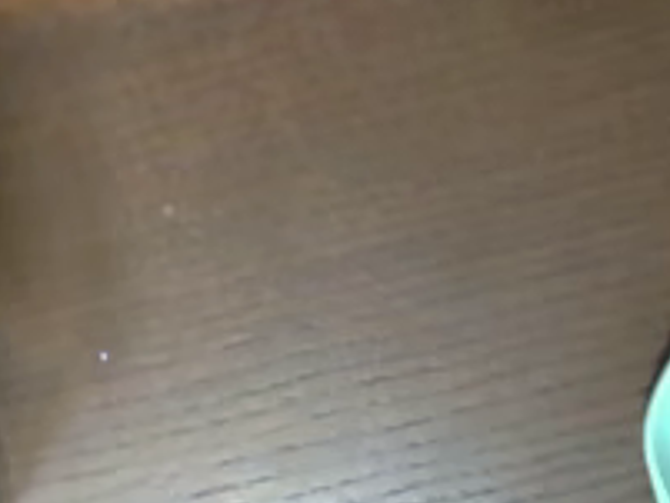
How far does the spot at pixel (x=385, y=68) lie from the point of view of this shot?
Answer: Approximately 251 millimeters.
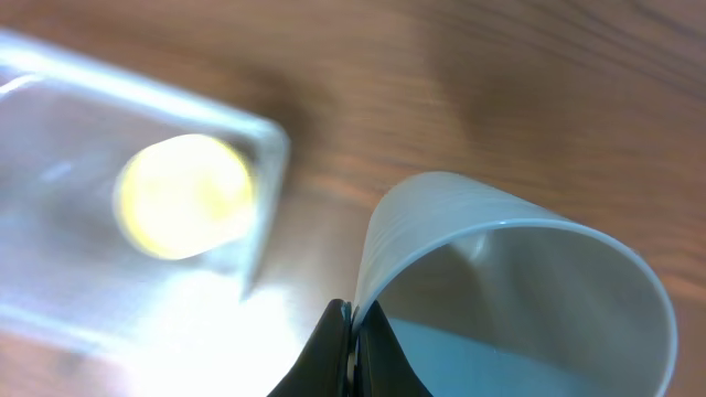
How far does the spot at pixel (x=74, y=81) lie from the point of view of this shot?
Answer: Approximately 339 millimeters.
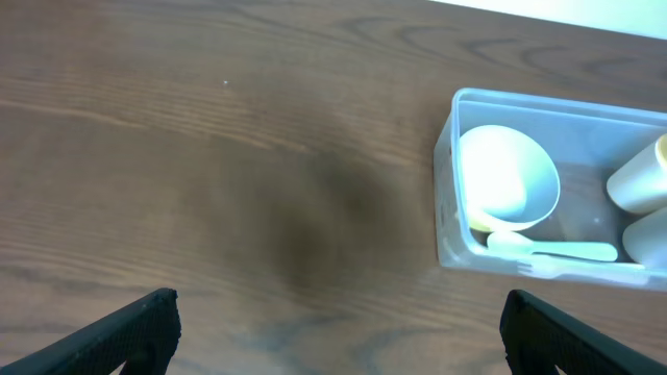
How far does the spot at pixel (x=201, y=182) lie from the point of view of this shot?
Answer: Approximately 396 millimeters.
